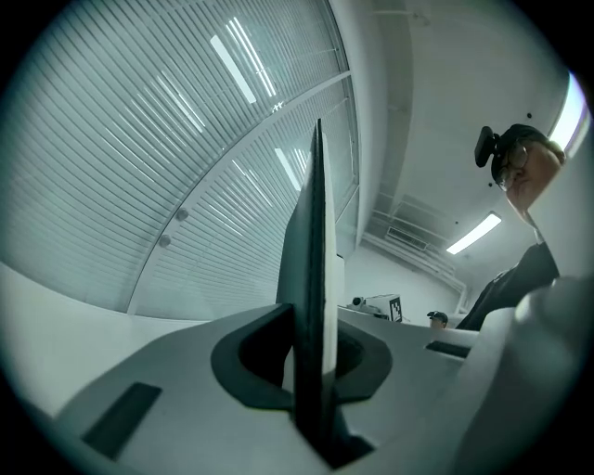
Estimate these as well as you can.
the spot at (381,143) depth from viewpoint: 157.5 centimeters
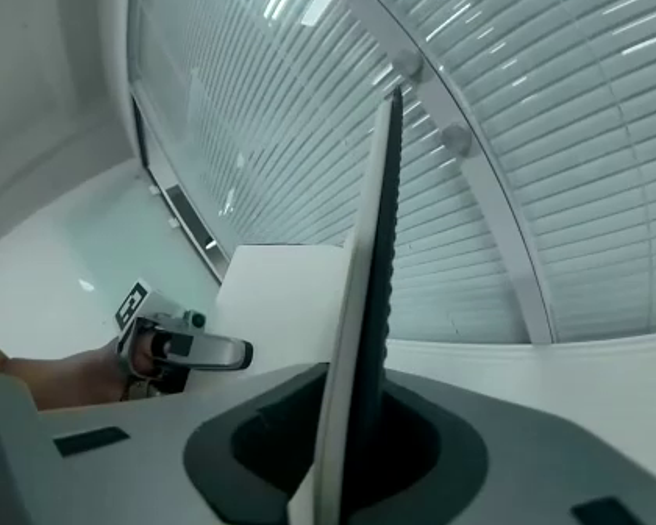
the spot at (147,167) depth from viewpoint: 171.5 centimeters
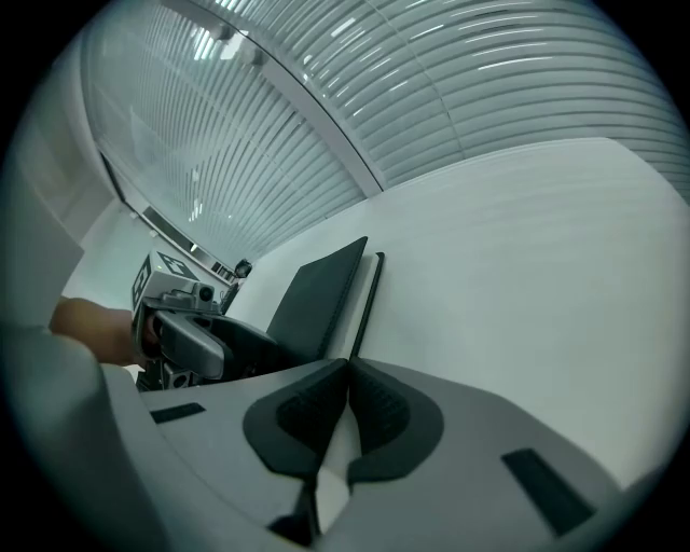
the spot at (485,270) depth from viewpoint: 10.6 centimeters
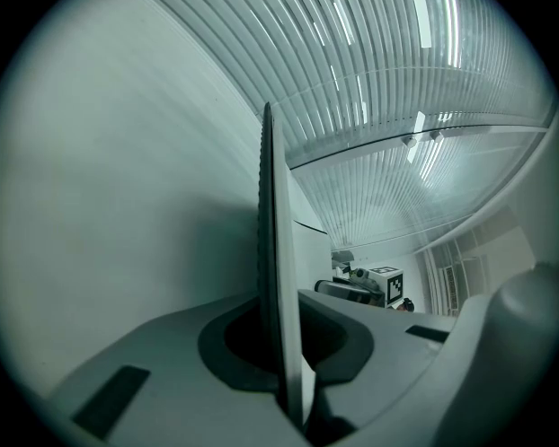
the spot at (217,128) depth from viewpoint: 13.7 centimeters
